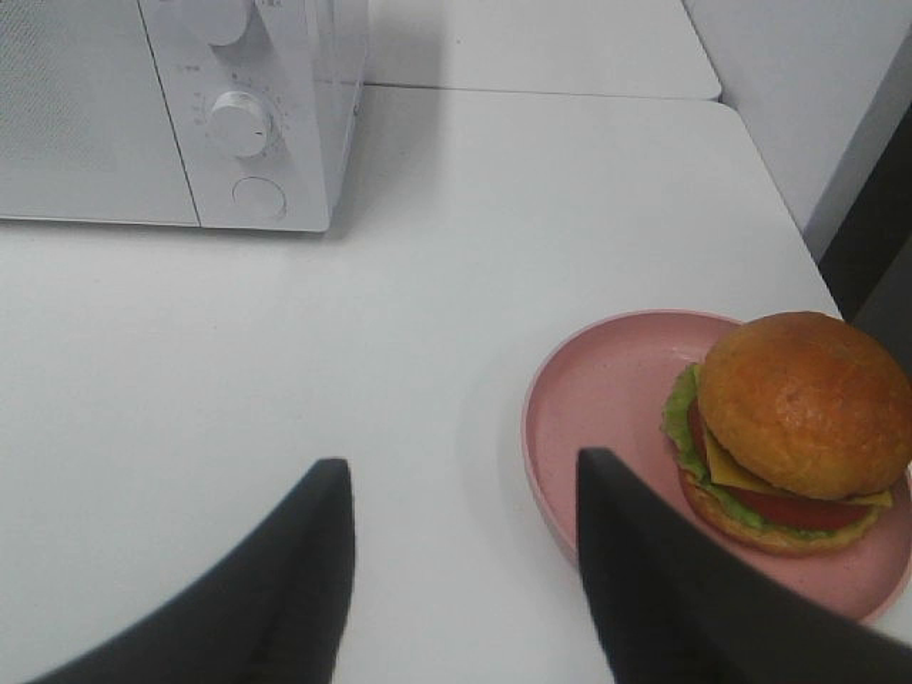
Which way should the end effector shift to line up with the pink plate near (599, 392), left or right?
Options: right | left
right

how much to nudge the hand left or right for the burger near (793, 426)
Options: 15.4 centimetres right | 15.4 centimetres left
15.4 centimetres right

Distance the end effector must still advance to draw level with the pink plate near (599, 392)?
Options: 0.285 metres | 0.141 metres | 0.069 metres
0.285 metres

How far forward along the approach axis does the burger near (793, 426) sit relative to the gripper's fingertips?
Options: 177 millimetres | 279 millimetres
177 millimetres

